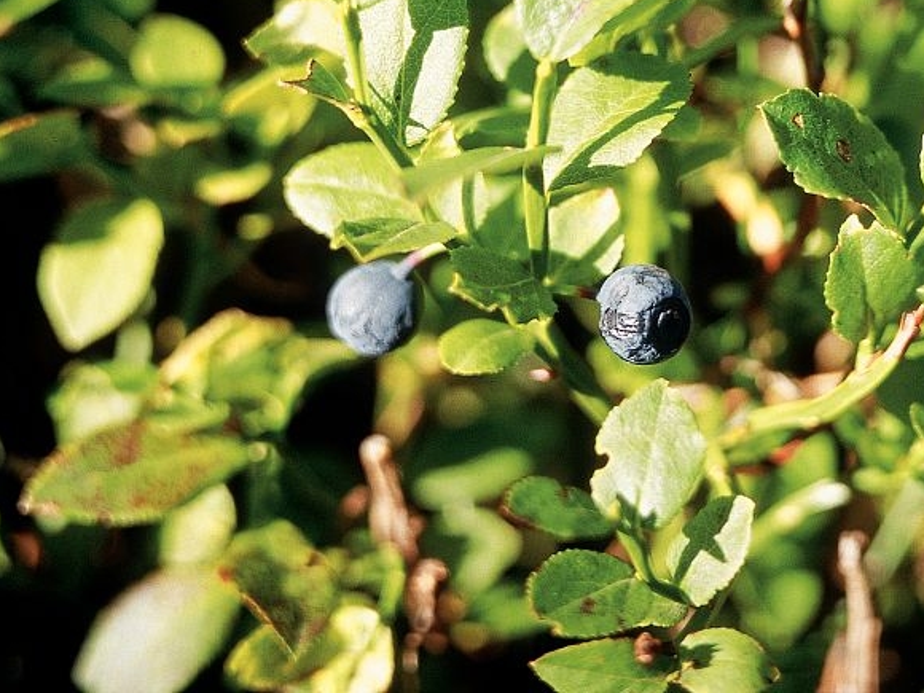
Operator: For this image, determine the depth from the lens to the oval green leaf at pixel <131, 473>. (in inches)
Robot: I'd say 6.1 inches.
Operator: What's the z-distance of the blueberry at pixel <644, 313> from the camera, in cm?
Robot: Roughly 13.4 centimetres from the viewpoint.
